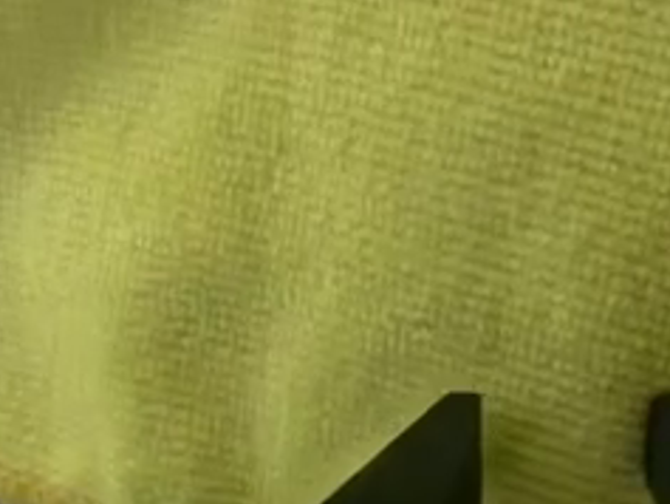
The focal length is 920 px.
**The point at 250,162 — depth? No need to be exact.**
119 mm.

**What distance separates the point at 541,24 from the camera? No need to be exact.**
101 mm.

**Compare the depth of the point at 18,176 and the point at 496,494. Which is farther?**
The point at 18,176.

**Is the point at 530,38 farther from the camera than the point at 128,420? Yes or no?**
No.

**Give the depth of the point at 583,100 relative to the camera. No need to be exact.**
99 mm.

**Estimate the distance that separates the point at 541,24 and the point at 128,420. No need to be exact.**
75 mm.

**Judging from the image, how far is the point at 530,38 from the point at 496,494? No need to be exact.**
54 mm.

